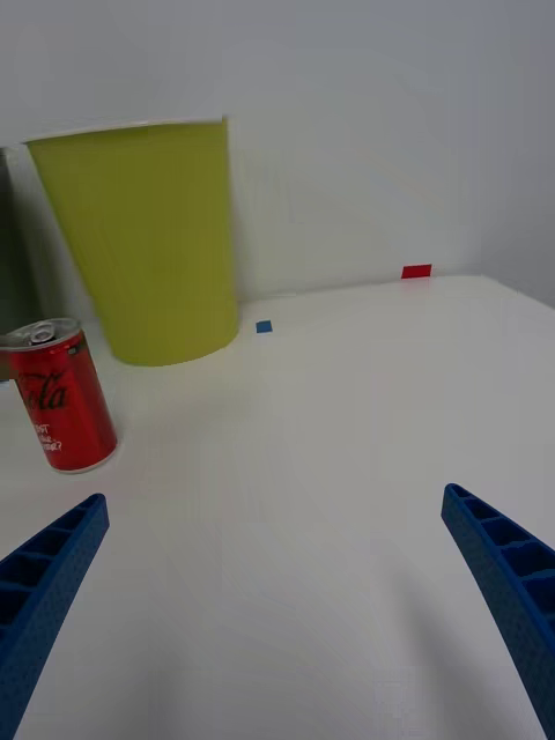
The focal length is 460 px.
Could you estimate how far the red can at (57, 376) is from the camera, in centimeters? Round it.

~30 cm.

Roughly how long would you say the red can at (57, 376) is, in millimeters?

~112 mm.

